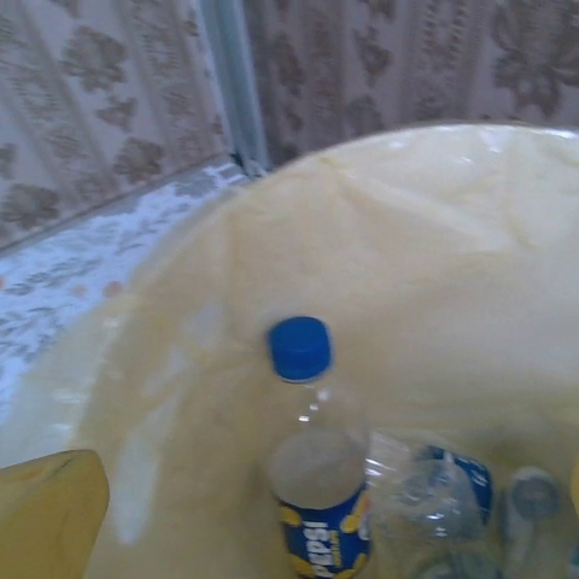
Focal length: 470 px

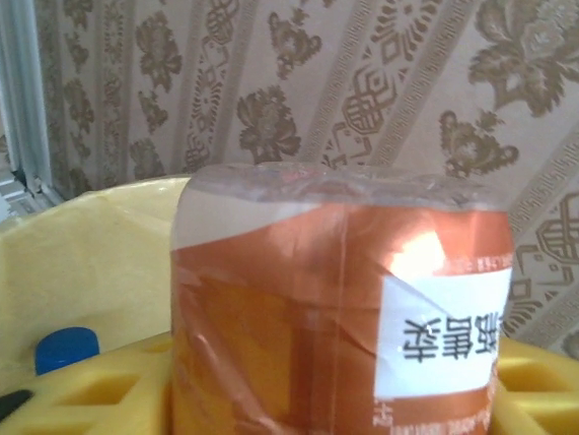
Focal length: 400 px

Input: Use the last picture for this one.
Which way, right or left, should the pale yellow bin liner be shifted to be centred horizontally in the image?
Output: right
